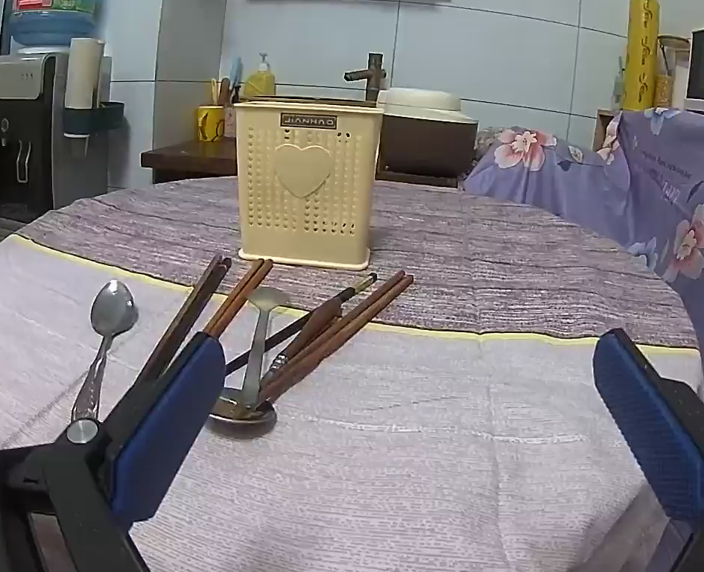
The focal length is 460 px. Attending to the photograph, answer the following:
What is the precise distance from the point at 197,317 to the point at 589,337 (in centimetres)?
30.6

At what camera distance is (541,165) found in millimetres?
907

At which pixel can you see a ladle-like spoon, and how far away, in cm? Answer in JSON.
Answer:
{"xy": [251, 379], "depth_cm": 26.5}

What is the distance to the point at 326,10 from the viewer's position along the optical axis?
4.184 feet

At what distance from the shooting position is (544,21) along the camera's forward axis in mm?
1184

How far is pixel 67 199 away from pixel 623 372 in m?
1.233

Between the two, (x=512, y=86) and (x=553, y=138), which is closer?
(x=553, y=138)

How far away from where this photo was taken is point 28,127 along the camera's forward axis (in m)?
0.853

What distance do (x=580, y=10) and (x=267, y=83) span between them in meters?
1.062

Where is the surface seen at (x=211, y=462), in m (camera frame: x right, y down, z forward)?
(-0.071, 0.090, 0.211)

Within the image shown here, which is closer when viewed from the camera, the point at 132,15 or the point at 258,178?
the point at 258,178

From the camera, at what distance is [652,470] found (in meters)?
0.073

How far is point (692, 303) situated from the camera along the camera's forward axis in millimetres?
653

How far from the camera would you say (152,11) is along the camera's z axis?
3.185ft

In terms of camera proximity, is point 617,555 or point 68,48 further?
point 68,48

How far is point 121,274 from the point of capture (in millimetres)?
403

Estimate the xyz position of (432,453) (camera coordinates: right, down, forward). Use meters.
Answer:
(0.039, 0.088, 0.224)

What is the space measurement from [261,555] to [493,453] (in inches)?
5.03
